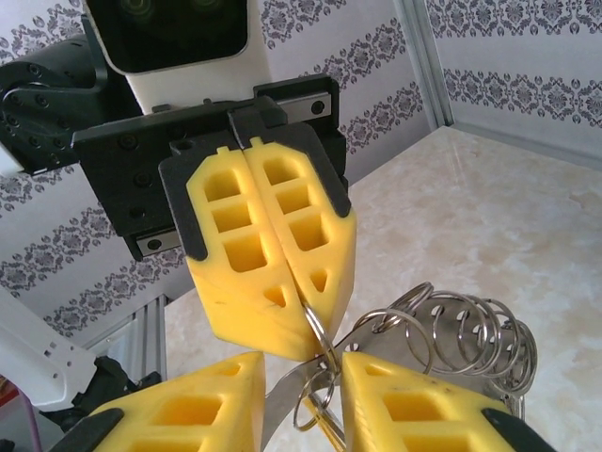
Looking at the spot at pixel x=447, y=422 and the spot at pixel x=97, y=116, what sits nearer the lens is the spot at pixel x=447, y=422.
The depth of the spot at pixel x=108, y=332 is 77 centimetres.
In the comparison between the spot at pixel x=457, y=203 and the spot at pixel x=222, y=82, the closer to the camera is the spot at pixel x=222, y=82.
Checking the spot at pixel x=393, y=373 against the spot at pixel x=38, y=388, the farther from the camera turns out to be the spot at pixel x=38, y=388.
